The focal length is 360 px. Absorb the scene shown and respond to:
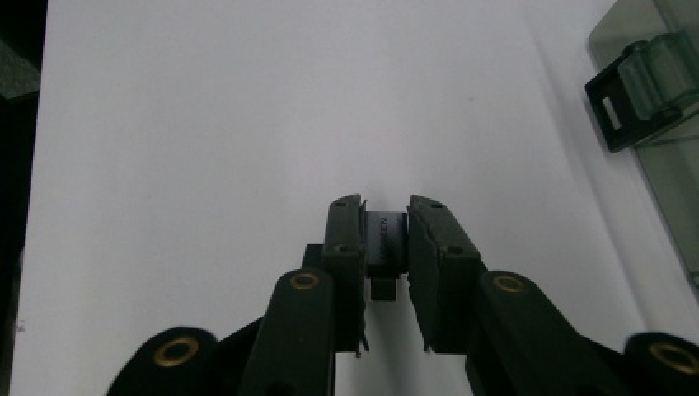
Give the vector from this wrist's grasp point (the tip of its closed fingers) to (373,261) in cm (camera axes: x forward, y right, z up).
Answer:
(-2.0, -0.2, -0.8)

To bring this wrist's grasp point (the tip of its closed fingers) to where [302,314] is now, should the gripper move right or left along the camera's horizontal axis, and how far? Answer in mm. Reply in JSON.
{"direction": "left", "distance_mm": 17}

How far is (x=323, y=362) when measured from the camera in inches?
1.94

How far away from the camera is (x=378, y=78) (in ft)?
0.467

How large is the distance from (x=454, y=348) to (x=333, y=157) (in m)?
0.080

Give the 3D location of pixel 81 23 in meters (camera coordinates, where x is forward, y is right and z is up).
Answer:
(0.159, -0.120, 0.079)

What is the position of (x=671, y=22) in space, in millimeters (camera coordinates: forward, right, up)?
(102, 92, 50)

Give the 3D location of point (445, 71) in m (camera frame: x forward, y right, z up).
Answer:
(0.142, 0.039, 0.051)

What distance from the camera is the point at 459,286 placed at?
0.071 m

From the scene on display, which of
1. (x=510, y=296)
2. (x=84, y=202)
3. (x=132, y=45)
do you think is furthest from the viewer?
(x=132, y=45)

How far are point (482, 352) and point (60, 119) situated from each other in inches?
6.85

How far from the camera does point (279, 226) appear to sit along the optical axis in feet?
0.416

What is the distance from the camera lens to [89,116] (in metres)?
0.145

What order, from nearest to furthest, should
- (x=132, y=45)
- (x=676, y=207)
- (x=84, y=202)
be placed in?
(x=676, y=207), (x=84, y=202), (x=132, y=45)

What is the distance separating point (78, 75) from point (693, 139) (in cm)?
22.3

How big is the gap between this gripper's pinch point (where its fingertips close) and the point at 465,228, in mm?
33

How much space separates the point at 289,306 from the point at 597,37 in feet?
0.492

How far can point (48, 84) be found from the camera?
151 millimetres

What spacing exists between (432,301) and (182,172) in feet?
0.346

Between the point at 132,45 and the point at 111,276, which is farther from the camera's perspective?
the point at 132,45

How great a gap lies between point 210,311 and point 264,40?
0.110 meters

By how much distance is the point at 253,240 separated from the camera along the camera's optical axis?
12.6cm

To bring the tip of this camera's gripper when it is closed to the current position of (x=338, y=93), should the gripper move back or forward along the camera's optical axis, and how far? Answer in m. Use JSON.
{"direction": "forward", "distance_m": 0.029}

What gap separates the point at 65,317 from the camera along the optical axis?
0.122 meters

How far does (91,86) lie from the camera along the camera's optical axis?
0.489 ft

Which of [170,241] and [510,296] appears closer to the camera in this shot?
[510,296]

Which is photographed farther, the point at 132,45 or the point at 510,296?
the point at 132,45
